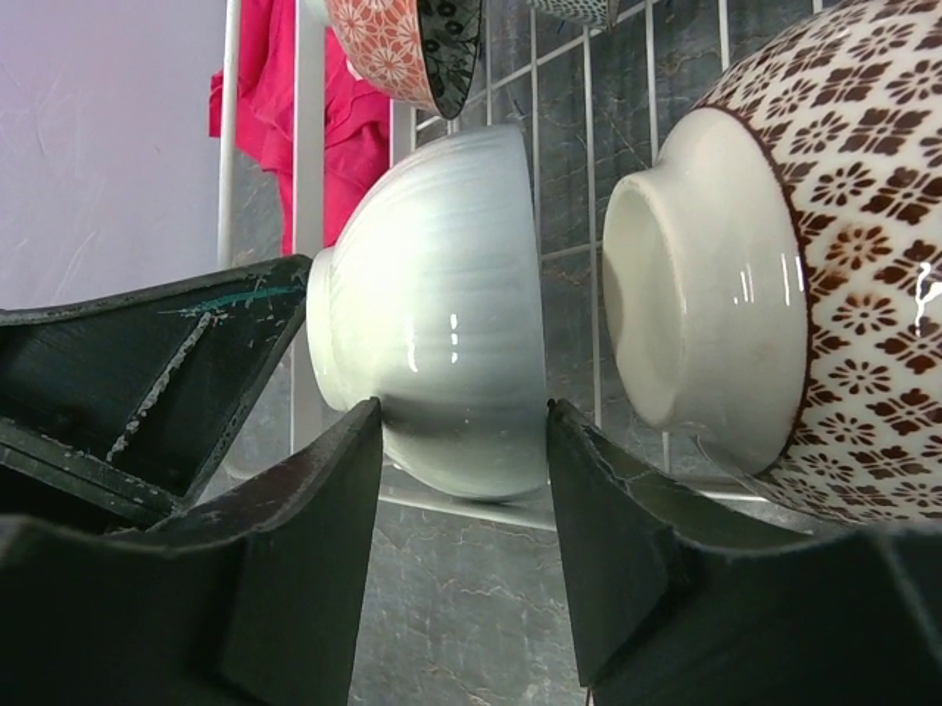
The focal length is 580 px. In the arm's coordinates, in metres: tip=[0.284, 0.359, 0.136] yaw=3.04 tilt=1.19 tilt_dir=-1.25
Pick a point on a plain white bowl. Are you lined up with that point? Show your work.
Plain white bowl: at (427, 312)
Going straight down, the gripper lands at: (463, 419)
Offset right in the picture ≈ 0.007 m, after correcting for the viewing angle (in raw pixels, the point is left of the landing spot)
Offset up in the picture ≈ 0.025 m
Picture right, in the arm's axes = (cos(yaw), sin(yaw)) = (cos(3.04), sin(3.04)) = (-0.995, 0.101)
Picture up, in the arm's axes = (-sin(yaw), cos(yaw)) = (-0.101, -0.995)
Move = offset right × picture right + offset up × picture up = 0.007 × (-0.995, 0.101) + 0.025 × (-0.101, -0.995) = (-0.009, -0.024) m
New position = tip + move = (0.284, 0.359) + (-0.009, -0.024) = (0.275, 0.335) m
Length of the move = √((-0.009)² + (-0.024)²) = 0.026 m
Lined up (within 0.02 m)? 0.026 ≥ 0.02, so no
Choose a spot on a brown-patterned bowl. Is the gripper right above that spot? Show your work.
Brown-patterned bowl: at (826, 422)
Going straight down, the gripper lands at: (463, 419)
Offset right in the picture ≈ 0.083 m
Offset up in the picture ≈ -0.002 m
Picture right, in the arm's axes = (cos(yaw), sin(yaw)) = (cos(3.04), sin(3.04)) = (-0.995, 0.101)
Picture up, in the arm's axes = (-sin(yaw), cos(yaw)) = (-0.101, -0.995)
Move = offset right × picture right + offset up × picture up = 0.083 × (-0.995, 0.101) + (-0.002) × (-0.101, -0.995) = (-0.082, 0.010) m
New position = tip + move = (0.284, 0.359) + (-0.082, 0.010) = (0.202, 0.369) m
Length of the move = √((-0.082)² + 0.010²) = 0.083 m
Lined up (within 0.02 m)? 0.083 ≥ 0.02, so no
